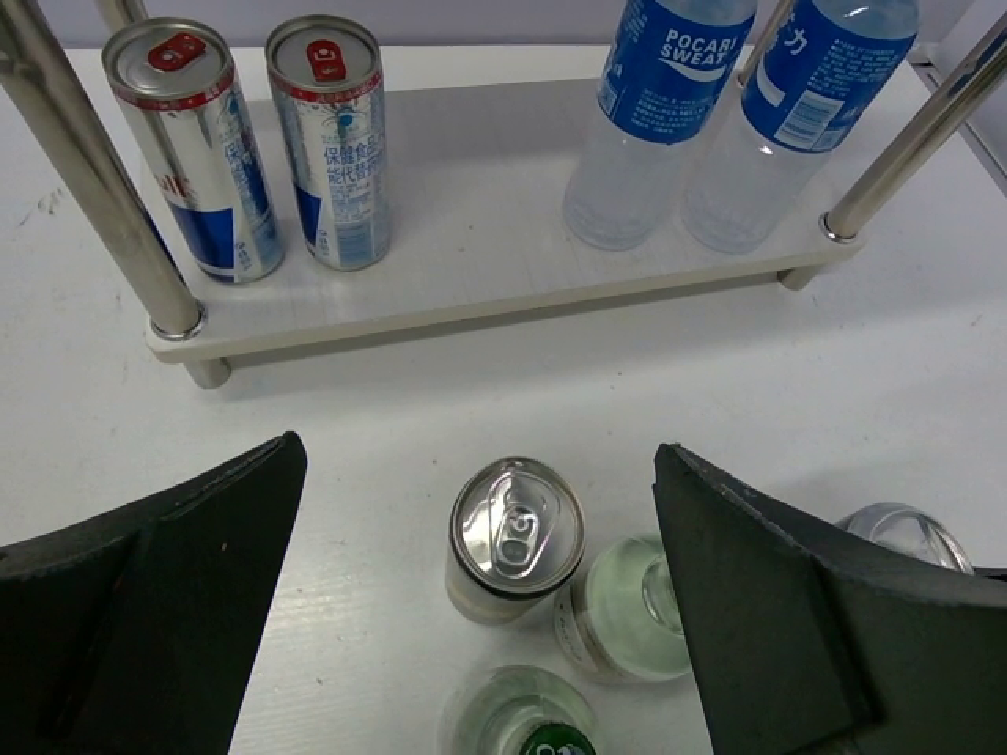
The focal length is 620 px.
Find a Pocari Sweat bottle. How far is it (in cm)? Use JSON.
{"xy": [677, 47], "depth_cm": 29.0}
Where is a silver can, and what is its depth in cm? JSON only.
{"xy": [323, 58], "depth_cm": 27.4}
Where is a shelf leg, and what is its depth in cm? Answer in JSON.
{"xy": [208, 373], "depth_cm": 39.0}
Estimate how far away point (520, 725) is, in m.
0.207
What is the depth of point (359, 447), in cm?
39.9
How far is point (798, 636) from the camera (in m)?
0.077
